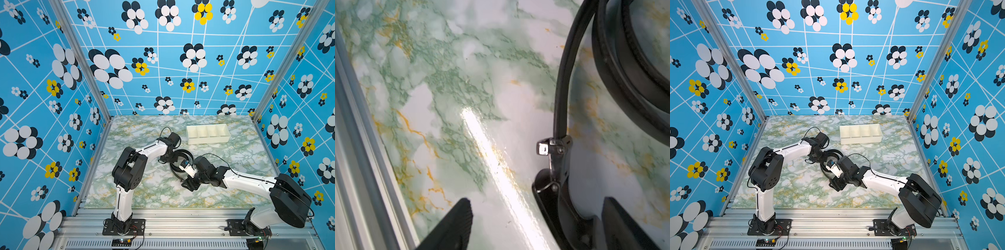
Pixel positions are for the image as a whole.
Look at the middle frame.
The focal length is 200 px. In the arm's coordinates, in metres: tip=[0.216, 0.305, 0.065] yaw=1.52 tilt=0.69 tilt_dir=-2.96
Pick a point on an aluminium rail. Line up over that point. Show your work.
Aluminium rail: at (338, 107)
Going straight down, the gripper lands at: (539, 197)
Error right in the image ≈ -0.213 m
Error up in the image ≈ 0.059 m
Image right, in the arm's axes = (cos(yaw), sin(yaw)) = (cos(1.52), sin(1.52)) = (0.051, 0.999)
Image up, in the arm's axes = (-sin(yaw), cos(yaw)) = (-0.999, 0.051)
Move = error right × image right + error up × image up = -0.213 × (0.051, 0.999) + 0.059 × (-0.999, 0.051) = (-0.070, -0.210) m
Goal = tip + move = (0.216, 0.305) + (-0.070, -0.210) = (0.146, 0.095) m
Length of the move = √((-0.070)² + (-0.210)²) = 0.221 m
Lined up before the move (within 0.02 m)? 0.221 ≥ 0.02, so no
